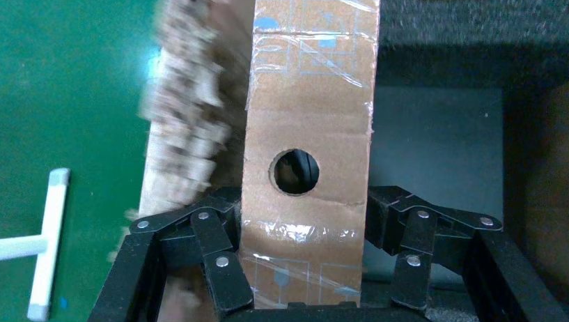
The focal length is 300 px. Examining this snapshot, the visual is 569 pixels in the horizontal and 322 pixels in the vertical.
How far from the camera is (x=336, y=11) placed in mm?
128

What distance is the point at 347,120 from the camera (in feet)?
0.409

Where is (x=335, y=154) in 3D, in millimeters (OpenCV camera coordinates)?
(21, -3, 125)

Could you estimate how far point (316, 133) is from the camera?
12.6cm

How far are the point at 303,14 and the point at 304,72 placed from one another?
2.5 cm

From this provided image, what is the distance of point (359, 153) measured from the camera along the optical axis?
0.405 feet

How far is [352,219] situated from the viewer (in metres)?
0.123

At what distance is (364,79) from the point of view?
0.408 ft

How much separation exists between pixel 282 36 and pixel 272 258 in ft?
0.310

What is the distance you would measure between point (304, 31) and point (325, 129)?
4.3cm

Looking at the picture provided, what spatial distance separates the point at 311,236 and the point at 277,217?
0.016 meters

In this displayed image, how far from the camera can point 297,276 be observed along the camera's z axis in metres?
0.124

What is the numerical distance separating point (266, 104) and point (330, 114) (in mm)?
27

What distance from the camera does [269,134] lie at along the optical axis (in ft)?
0.423

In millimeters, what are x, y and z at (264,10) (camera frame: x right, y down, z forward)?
(-8, -65, 132)

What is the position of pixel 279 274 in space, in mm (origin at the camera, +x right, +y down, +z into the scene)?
(-2, 47, 125)

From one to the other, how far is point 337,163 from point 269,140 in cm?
3.0

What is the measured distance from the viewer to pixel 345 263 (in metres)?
0.122
